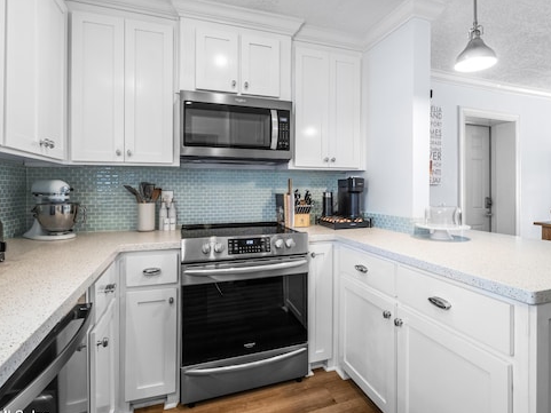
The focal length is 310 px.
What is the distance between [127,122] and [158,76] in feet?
1.23

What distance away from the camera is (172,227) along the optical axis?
224cm

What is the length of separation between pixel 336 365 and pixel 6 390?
6.17 feet

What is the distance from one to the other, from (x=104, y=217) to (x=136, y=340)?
927 millimetres

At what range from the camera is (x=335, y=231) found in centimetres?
214

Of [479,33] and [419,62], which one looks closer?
[479,33]

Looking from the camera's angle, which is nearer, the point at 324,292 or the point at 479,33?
the point at 479,33

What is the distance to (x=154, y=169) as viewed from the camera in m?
2.31

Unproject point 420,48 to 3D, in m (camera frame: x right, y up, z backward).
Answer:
(0.98, 1.07, -1.98)

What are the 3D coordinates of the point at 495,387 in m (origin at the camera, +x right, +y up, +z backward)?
(0.74, -0.61, -1.03)

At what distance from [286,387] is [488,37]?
9.95 feet

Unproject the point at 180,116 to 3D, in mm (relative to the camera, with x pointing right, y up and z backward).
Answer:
(-613, 594, -2013)

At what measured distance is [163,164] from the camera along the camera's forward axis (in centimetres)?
209

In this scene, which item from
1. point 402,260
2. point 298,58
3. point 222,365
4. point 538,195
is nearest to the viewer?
point 402,260

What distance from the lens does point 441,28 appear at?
2.26 m

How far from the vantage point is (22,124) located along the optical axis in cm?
137

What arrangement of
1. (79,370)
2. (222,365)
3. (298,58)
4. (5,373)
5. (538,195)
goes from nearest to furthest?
(5,373), (79,370), (222,365), (298,58), (538,195)

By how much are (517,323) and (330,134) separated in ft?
5.90

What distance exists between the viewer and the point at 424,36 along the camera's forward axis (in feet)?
6.53

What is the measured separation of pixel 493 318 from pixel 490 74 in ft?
10.6

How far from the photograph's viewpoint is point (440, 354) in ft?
4.10

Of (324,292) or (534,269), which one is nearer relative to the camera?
(534,269)

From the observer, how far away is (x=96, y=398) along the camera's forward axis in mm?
1298
